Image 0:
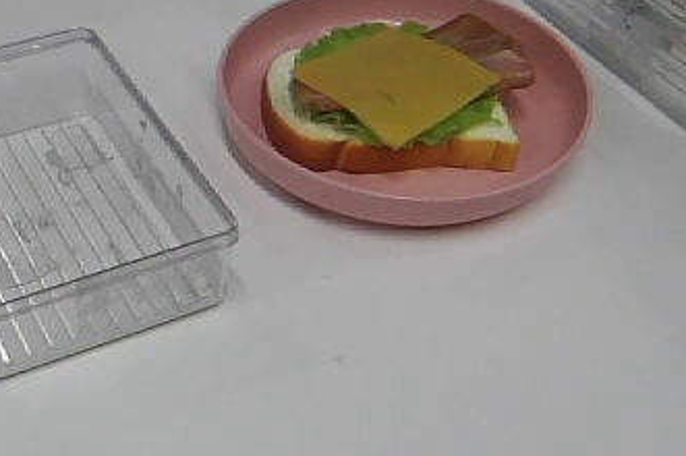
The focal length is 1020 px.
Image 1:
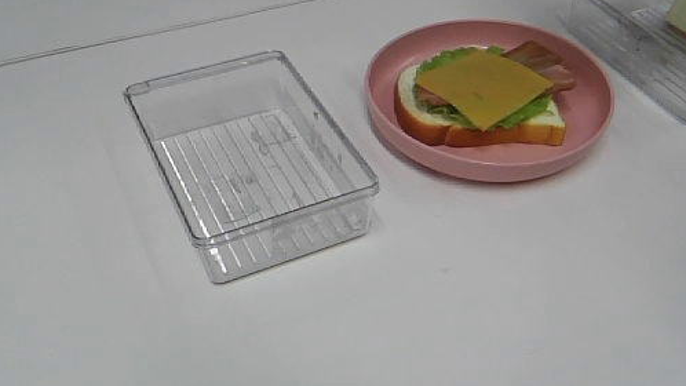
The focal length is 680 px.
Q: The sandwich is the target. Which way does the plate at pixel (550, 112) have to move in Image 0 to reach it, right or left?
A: Left
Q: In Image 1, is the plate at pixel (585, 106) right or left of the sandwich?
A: Right
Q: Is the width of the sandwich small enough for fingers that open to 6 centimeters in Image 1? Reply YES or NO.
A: NO
